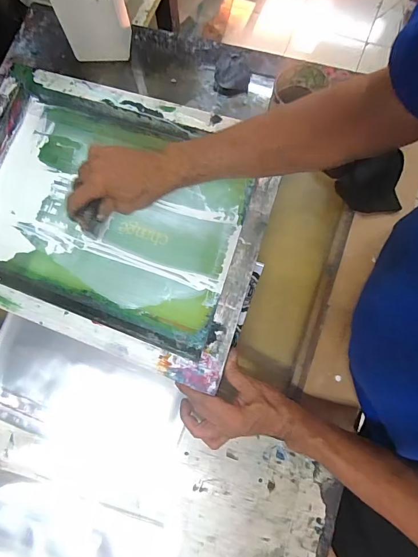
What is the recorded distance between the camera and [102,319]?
493mm

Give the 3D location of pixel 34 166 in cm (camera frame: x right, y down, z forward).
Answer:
(-27.9, -17.9, 54.8)

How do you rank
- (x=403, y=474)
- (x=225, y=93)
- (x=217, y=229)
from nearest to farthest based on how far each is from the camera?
1. (x=403, y=474)
2. (x=217, y=229)
3. (x=225, y=93)

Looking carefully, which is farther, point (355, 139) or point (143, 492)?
point (143, 492)

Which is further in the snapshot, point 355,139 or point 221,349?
point 221,349

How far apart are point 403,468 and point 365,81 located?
1.257ft

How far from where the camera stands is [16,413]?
490 mm

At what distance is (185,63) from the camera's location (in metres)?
0.599

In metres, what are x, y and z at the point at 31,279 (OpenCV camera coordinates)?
(-0.264, 0.002, 0.510)

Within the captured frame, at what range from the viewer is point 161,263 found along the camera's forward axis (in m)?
0.509

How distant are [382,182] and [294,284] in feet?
0.616

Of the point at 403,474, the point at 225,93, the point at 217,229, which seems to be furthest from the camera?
the point at 225,93

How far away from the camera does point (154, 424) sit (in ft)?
1.655

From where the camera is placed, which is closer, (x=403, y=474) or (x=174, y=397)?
(x=403, y=474)

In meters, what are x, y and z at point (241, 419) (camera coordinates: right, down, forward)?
(0.038, 0.166, 0.425)

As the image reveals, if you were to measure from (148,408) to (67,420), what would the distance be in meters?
0.115

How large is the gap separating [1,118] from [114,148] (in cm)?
25.1

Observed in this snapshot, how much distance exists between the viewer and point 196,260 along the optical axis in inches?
19.84

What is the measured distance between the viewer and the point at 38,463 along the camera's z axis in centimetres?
48.0

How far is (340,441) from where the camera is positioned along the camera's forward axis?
1.338ft

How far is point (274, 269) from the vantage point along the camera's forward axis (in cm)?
57.6

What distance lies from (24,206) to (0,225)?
0.048m
